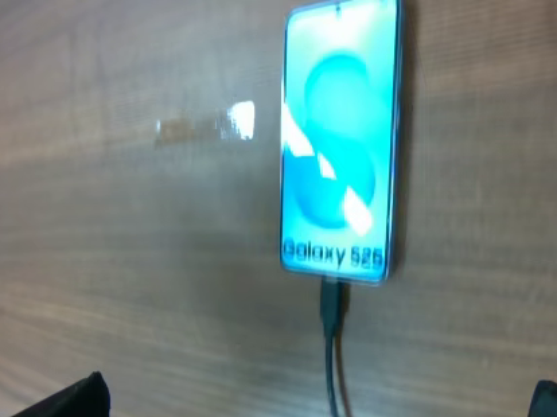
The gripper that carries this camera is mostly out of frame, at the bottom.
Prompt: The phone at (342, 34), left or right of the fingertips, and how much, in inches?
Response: 0.4 in right

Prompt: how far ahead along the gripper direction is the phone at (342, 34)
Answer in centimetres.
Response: ~18.2 cm

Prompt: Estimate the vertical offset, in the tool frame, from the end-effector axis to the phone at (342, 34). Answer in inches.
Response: 3.0 in up

